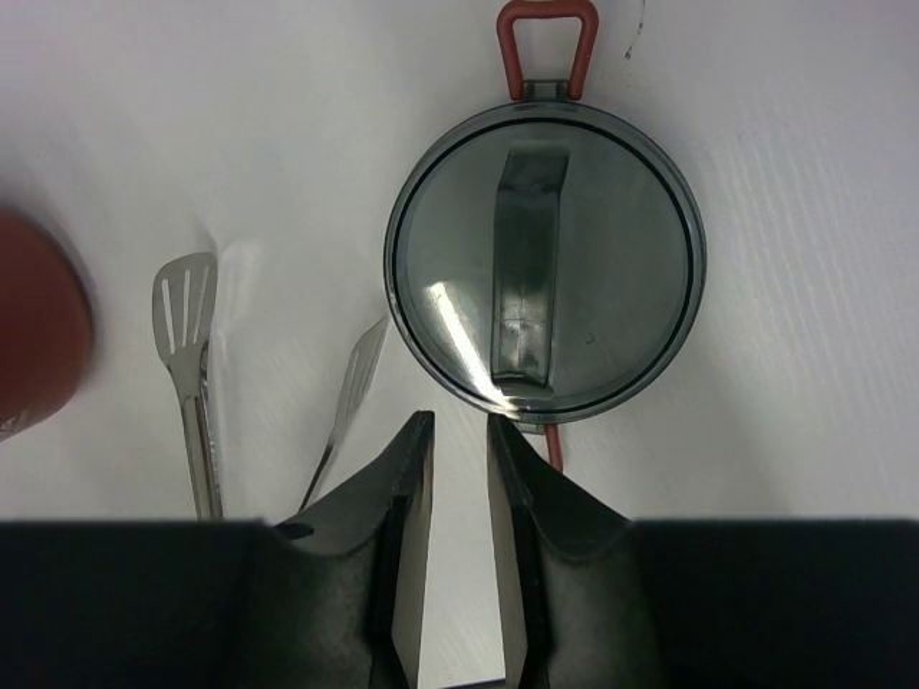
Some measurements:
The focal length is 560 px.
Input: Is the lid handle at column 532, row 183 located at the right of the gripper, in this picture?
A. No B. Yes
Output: B.
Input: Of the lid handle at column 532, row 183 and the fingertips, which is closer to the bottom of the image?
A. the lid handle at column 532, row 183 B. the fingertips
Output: B.
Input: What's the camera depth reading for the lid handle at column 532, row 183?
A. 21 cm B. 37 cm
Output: A.
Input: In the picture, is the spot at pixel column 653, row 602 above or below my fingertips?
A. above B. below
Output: B.
